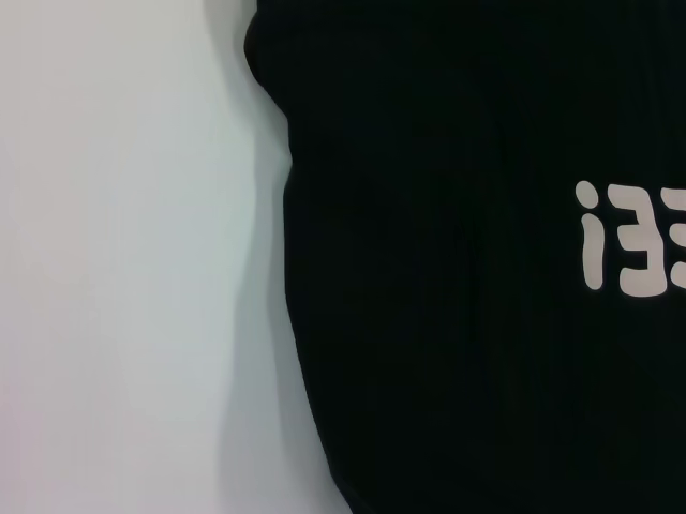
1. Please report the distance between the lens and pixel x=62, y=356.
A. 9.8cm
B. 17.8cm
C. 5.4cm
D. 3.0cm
B.
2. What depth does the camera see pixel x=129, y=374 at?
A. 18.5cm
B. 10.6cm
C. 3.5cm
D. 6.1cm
A.
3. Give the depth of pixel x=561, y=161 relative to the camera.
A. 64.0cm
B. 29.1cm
B.
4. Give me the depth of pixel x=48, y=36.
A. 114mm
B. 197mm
B.
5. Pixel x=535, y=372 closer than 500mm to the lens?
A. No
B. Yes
B.
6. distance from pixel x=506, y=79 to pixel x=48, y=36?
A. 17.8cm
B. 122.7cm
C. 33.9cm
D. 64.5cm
A.
